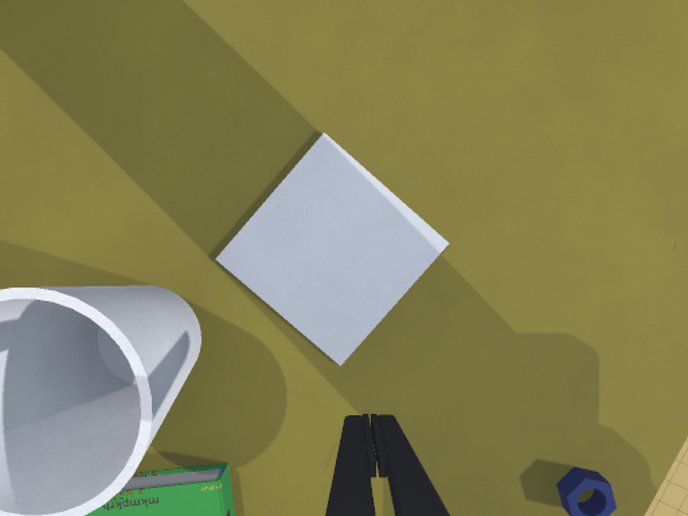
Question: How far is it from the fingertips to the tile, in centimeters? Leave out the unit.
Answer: 7.9

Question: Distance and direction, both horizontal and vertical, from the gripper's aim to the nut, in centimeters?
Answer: 9.4 right; 5.1 down

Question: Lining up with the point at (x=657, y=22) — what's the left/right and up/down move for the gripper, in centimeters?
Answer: 12.5 right; 14.2 up

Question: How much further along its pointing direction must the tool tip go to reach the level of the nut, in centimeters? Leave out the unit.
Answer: 5.2

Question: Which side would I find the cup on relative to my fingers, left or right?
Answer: left

